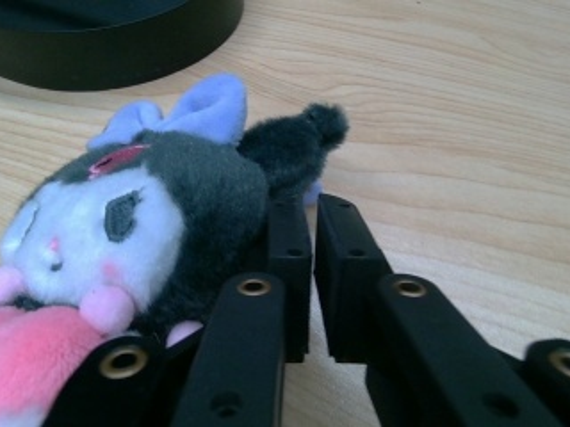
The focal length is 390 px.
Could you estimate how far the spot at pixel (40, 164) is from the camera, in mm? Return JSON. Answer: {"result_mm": 155}
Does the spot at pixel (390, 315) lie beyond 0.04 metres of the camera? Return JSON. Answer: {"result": true}
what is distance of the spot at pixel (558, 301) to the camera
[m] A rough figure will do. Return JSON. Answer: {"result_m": 0.13}
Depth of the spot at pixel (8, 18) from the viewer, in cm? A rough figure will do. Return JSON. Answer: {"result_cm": 21}
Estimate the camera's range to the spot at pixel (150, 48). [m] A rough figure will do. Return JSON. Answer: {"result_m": 0.17}
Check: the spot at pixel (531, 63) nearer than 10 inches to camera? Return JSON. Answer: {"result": true}
